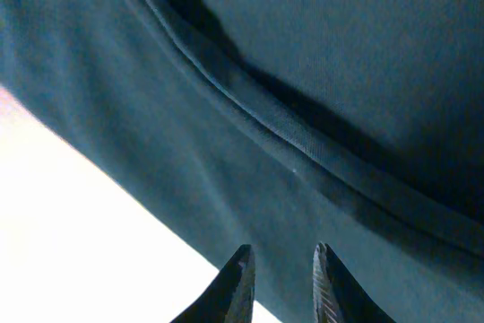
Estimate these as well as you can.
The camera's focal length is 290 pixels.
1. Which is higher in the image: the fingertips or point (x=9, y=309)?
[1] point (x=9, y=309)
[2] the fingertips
2
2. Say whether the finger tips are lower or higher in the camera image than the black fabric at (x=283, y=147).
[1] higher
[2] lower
2
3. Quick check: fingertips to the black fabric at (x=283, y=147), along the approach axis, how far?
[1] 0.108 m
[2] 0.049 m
2
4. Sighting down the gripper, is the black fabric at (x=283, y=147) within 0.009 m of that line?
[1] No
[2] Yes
1
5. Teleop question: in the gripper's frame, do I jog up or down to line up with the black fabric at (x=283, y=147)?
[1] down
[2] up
2
